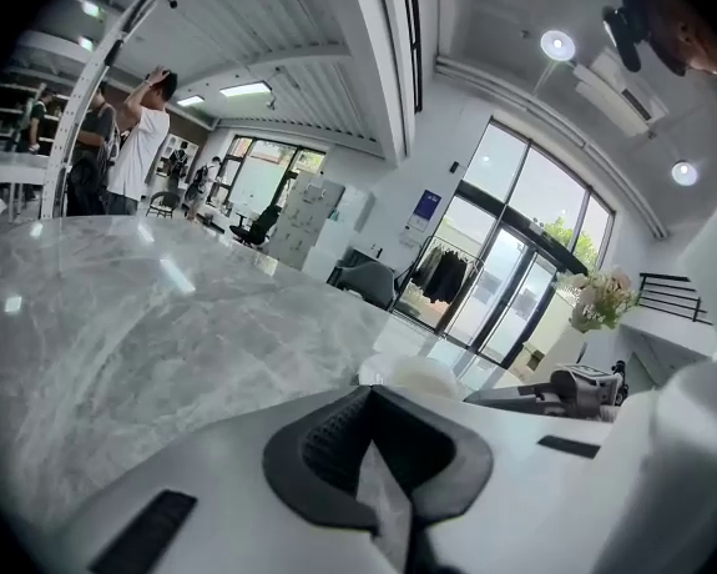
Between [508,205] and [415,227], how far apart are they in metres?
1.843

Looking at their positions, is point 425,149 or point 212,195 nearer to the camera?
point 425,149

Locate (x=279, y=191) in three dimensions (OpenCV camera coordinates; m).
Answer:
(-1.716, -2.082, 3.769)

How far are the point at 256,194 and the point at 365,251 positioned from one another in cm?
291.5

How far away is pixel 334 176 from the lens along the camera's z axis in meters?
3.184

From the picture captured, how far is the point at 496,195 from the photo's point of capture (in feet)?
9.052

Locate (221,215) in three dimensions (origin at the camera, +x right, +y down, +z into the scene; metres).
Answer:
(-3.287, -1.738, 3.895)

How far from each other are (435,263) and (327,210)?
6.138 ft

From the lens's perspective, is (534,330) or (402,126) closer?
(402,126)

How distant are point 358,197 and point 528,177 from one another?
10.791 feet

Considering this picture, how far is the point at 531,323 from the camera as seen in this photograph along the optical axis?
2820mm

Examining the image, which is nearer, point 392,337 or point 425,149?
point 392,337

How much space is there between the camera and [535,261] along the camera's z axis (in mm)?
2742

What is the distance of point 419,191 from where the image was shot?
9.437 ft

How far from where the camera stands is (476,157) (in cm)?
275.7

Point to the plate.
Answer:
(412,374)

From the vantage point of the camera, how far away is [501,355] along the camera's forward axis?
305.0 centimetres

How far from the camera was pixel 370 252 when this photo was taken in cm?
314.4
